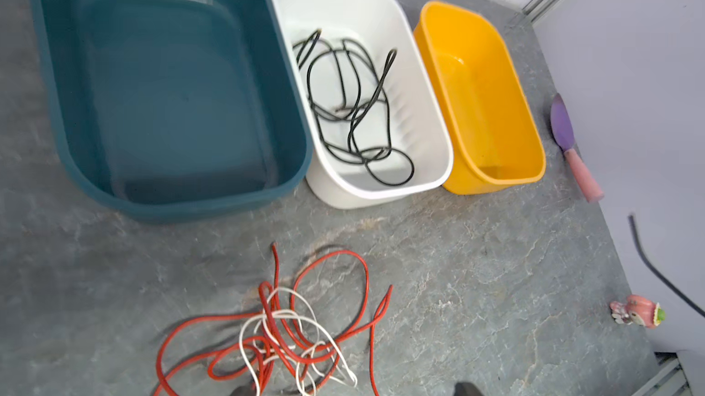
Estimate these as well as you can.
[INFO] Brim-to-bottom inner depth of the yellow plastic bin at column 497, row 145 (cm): 6.4 centimeters
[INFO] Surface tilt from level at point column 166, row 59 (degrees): 2°
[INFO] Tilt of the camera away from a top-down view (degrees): 35°
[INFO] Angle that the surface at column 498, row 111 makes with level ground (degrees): 82°
